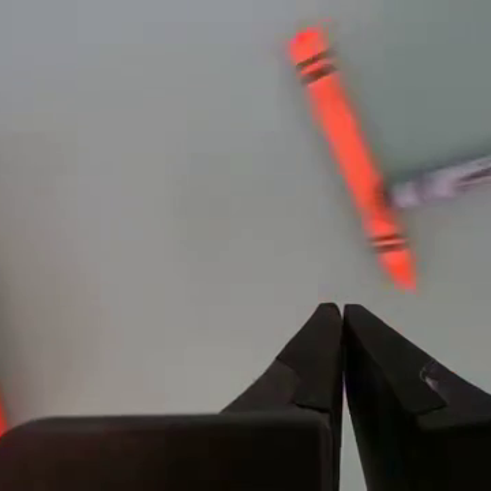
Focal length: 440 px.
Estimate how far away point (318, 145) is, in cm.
13.2
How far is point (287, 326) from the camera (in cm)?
15.7
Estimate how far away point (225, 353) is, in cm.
16.3
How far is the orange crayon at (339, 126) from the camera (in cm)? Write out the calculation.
Real size ~ 8.5 cm
Endpoints: (301, 31), (405, 287)
Apparent size = sqrt((405 - 301)**2 + (287 - 31)**2) = 276 px
Distance from the camera = focal length * real size / apparent size = 440 * 8.5 / 276 = 13.6 cm
